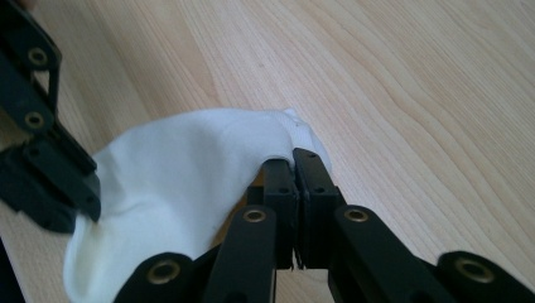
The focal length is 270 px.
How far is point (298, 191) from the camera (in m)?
0.085
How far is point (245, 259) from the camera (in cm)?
5.6
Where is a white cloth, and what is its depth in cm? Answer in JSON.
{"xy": [179, 167], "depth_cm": 12.2}
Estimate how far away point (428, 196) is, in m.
0.167
